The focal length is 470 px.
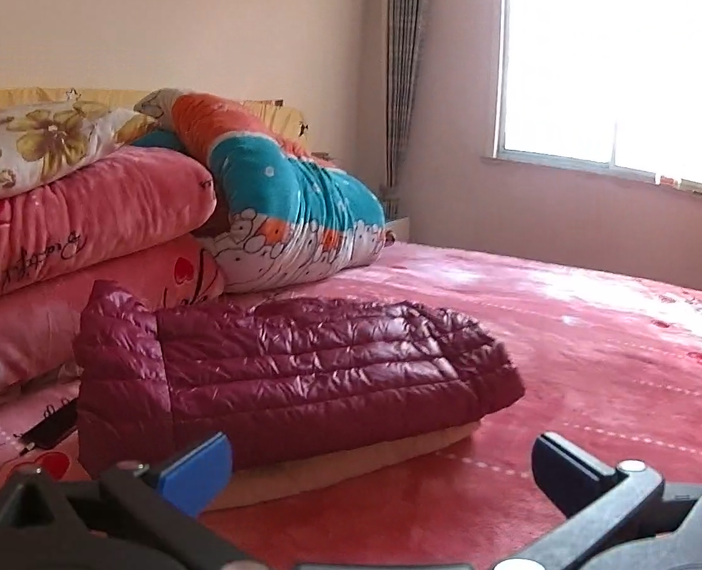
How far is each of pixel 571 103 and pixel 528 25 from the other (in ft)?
1.670

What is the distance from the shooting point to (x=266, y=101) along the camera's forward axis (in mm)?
1806

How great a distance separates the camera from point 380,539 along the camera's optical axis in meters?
0.382

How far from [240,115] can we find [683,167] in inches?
89.75

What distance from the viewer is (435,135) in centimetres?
247.4

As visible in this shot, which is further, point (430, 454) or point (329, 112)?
point (329, 112)

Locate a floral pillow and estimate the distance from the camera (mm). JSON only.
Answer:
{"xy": [24, 146], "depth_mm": 526}

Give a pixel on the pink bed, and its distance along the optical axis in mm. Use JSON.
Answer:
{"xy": [636, 340], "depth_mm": 831}

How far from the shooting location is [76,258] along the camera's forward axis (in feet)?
1.999

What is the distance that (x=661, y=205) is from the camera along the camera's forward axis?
2066mm

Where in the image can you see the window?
(611, 77)

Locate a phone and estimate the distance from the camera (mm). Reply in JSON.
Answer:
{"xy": [52, 426], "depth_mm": 504}

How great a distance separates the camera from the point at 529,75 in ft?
7.409

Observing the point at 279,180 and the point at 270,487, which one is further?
the point at 279,180

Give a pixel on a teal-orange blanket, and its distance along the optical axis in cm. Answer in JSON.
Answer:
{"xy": [286, 196], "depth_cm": 97.1}

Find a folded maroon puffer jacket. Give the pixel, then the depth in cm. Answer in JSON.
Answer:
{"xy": [298, 371], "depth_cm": 46.0}

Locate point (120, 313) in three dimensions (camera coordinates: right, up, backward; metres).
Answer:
(-0.250, -0.026, -0.463)

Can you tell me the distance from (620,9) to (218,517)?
113.08 inches

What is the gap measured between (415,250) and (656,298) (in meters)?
0.849

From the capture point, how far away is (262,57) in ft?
5.659

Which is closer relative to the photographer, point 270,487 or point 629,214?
point 270,487

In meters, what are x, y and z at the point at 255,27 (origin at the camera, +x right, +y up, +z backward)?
(-0.393, 1.037, -1.644)

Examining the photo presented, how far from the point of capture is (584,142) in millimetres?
2222
